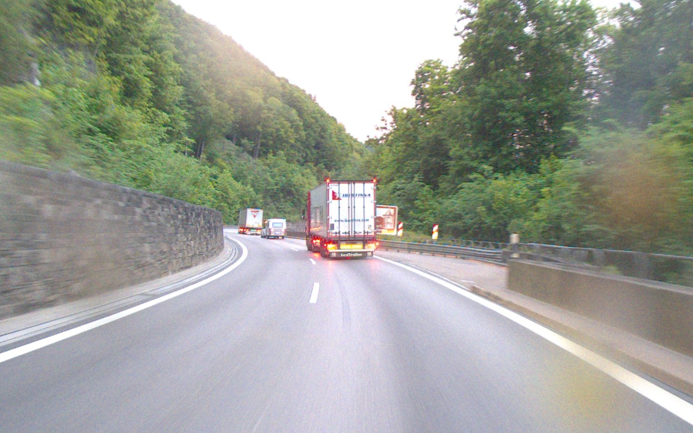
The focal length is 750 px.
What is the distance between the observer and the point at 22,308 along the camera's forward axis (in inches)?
531

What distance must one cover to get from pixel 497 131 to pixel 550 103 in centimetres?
598

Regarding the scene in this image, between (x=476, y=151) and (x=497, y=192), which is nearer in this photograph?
(x=497, y=192)

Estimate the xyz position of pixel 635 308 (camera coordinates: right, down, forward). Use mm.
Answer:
(4065, 1239, 10270)

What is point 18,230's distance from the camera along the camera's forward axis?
1352 centimetres

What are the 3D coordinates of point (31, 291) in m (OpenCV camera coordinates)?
(-5.70, 1.31, 13.85)

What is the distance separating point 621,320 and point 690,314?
2.25 meters

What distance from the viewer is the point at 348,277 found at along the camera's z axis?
24.8 meters

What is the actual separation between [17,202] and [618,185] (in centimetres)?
2435

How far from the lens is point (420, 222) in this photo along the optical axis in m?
72.9

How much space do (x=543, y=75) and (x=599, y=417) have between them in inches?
2632

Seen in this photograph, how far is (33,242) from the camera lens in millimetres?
14032

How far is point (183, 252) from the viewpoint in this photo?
27.9m

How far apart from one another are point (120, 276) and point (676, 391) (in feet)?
50.1

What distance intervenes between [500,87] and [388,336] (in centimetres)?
5929

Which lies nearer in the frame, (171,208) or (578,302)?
(578,302)

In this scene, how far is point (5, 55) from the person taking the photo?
77.9 feet

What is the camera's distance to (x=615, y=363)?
27.7 feet

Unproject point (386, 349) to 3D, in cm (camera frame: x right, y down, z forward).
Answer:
(52, 166, 967)

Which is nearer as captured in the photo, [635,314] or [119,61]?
[635,314]

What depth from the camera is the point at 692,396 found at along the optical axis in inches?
265

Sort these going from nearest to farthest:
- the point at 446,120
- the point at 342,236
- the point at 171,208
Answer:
1. the point at 171,208
2. the point at 342,236
3. the point at 446,120

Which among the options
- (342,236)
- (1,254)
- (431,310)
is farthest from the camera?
(342,236)
